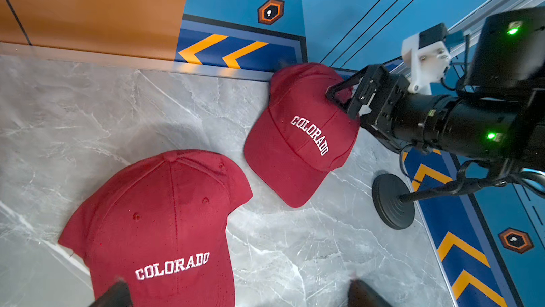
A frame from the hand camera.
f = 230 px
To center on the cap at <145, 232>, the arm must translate left.
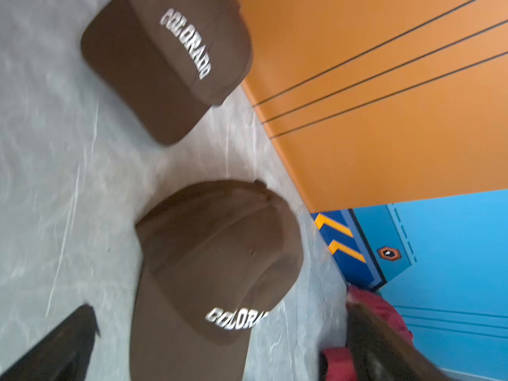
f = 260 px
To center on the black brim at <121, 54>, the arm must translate left.
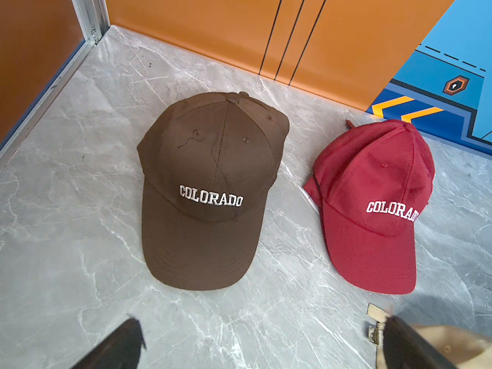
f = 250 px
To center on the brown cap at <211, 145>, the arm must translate left.
